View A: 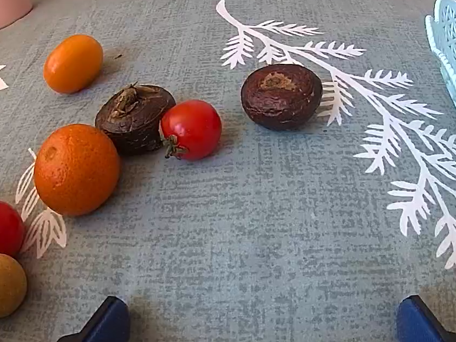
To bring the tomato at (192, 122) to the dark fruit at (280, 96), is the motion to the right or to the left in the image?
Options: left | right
right
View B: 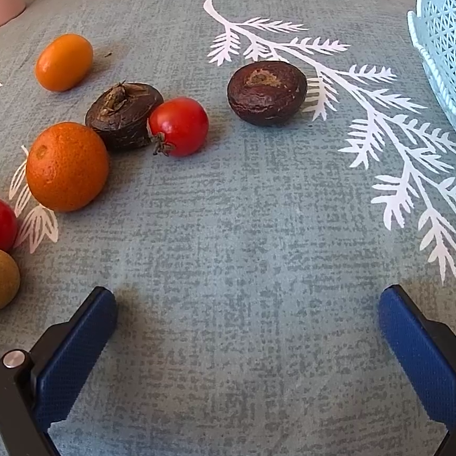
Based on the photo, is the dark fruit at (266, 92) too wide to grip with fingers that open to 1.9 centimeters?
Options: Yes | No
Yes
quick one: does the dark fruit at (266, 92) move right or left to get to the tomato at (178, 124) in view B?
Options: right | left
left
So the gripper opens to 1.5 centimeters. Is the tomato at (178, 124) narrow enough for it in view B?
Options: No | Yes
No
